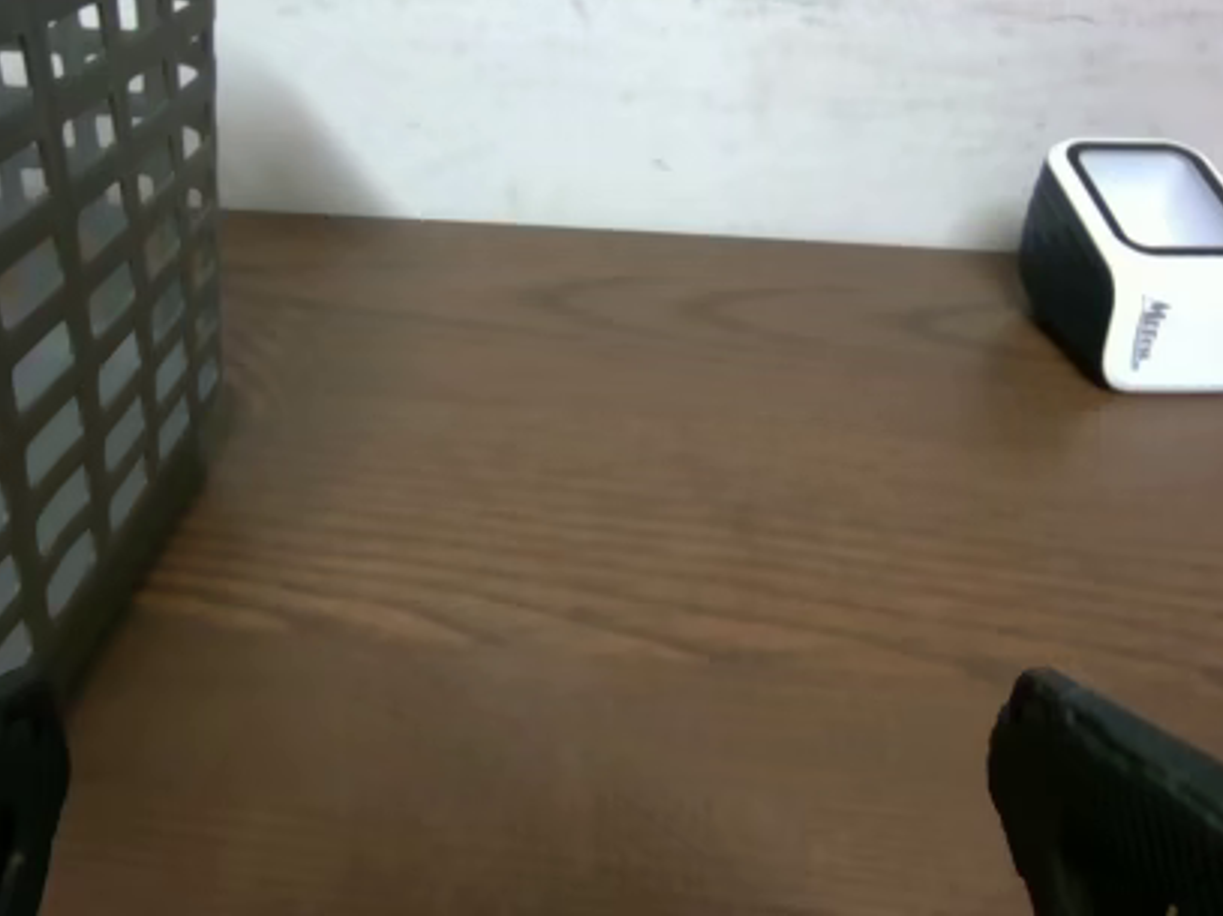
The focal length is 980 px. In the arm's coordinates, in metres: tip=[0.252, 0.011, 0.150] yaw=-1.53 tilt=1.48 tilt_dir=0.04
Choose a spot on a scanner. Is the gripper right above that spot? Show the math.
Scanner: pixel (1155, 262)
Spot straight below the gripper: below the image
Error right in the image ≈ 0.281 m
Error up in the image ≈ 0.331 m
Image right, in the arm's axes = (cos(yaw), sin(yaw)) = (cos(-1.53), sin(-1.53)) = (0.041, -0.999)
Image up, in the arm's axes = (-sin(yaw), cos(yaw)) = (0.999, 0.041)
Move = error right * image right + error up * image up = 0.281 * (0.041, -0.999) + 0.331 * (0.999, 0.041) = (0.342, -0.267) m
Target = tip + move = (0.252, 0.011) + (0.342, -0.267) = (0.594, -0.256) m
Distance to move = sqrt(0.342^2 + (-0.267)^2) = 0.434 m
Lined up (within 0.02 m)? 0.434 >= 0.02, so no
